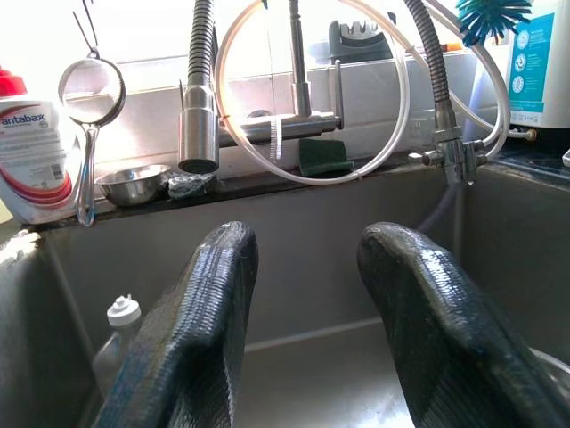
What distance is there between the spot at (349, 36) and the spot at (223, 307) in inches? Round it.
19
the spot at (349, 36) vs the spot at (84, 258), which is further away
spot at (349, 36)
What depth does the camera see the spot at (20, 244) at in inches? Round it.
13
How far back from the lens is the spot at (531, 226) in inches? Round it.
13
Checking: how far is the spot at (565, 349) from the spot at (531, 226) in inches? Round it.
5
